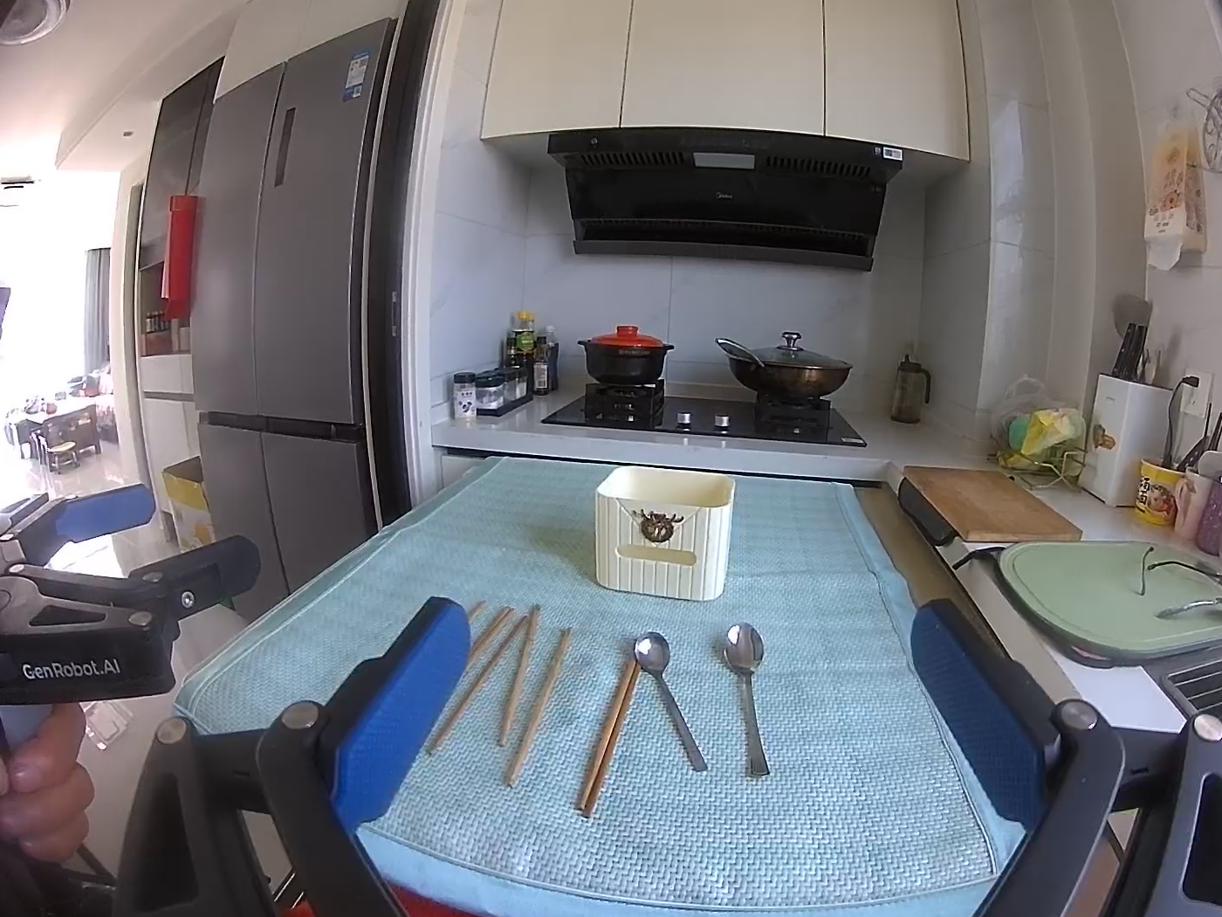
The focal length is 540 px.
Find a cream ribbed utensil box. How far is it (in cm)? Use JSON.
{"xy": [660, 524], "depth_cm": 61.7}
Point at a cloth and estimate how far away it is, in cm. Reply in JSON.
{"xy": [868, 839], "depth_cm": 29.4}
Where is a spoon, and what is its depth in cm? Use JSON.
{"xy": [650, 651], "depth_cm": 50.6}
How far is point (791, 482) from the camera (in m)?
1.062
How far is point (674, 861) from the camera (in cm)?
28.1
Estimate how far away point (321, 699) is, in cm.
37.4
